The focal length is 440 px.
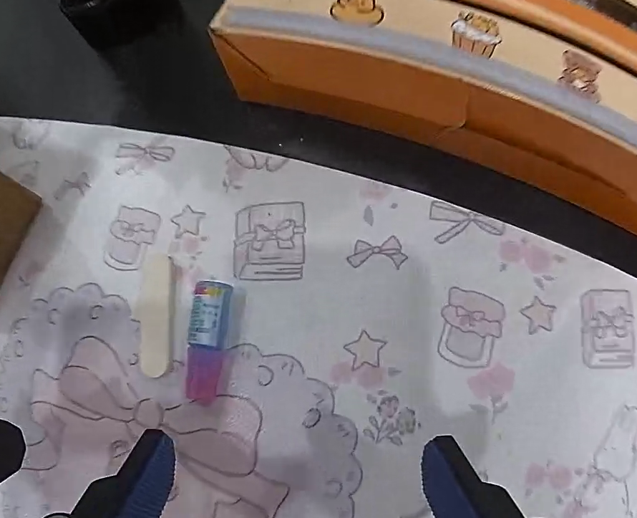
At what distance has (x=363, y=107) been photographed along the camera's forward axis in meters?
0.217

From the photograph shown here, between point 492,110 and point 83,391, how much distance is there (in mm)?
251

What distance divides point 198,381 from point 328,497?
8.3 centimetres

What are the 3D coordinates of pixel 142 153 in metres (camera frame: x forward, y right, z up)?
(0.248, -0.105, 0.067)

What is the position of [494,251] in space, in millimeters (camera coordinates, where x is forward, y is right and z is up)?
(213, 89, 6)

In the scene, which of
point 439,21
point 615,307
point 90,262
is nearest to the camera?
point 439,21

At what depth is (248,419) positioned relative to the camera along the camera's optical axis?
0.200 m

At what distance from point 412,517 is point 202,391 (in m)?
0.118

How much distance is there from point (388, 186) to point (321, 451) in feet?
0.447

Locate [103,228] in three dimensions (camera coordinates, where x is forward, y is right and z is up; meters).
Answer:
(0.237, -0.125, 0.021)

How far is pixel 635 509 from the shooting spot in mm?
166

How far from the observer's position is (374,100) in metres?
0.208

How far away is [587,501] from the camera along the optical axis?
0.172m

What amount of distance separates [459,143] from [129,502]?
21.0cm

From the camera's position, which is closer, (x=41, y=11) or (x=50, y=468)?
(x=50, y=468)

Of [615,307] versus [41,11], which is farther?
[41,11]

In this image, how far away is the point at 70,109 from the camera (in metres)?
0.269

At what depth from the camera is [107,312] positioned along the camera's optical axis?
0.222 m

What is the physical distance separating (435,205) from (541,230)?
0.059 meters

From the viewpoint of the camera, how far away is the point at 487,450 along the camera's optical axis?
0.186m

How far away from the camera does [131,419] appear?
0.671ft

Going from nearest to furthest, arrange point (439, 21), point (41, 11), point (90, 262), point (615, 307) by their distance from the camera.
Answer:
point (439, 21) < point (615, 307) < point (90, 262) < point (41, 11)

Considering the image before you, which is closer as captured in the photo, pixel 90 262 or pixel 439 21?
pixel 439 21
